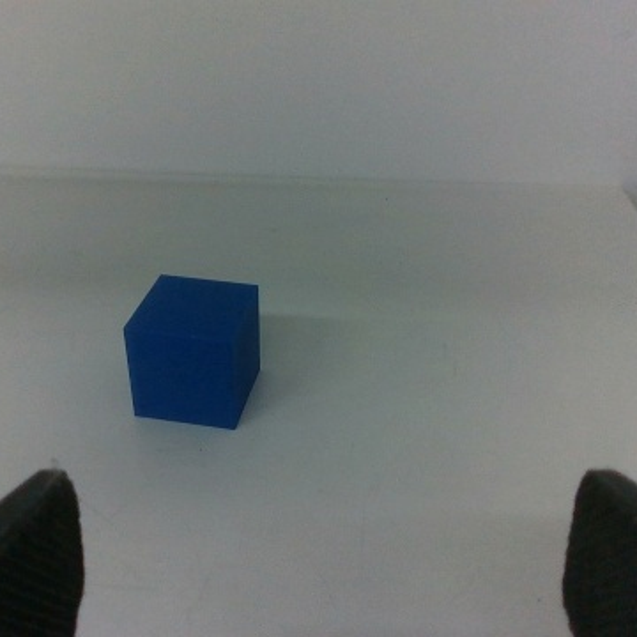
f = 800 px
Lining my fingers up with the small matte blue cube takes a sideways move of 1.9 in to the left.
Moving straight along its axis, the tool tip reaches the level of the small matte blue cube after 9.0 in.
